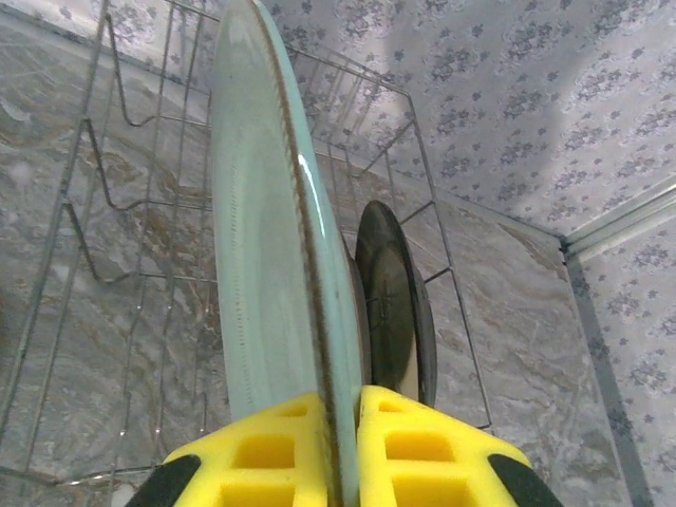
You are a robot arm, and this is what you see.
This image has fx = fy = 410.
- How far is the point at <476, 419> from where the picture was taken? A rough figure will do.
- About 468 millimeters from the camera.
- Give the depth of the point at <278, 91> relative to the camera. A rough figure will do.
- About 80 millimeters from the camera.
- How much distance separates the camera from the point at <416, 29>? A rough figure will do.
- I'd estimate 449 millimeters.
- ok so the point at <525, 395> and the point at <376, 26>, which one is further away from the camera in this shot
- The farther one is the point at <525, 395>.
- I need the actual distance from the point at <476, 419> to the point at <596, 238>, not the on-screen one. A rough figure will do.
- My estimate is 452 millimeters.
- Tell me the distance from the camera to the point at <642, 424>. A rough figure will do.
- It's about 599 millimeters away.
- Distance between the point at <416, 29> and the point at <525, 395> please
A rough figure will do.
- It comes to 458 millimeters.
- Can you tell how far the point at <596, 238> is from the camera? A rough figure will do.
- It's 727 millimeters away.
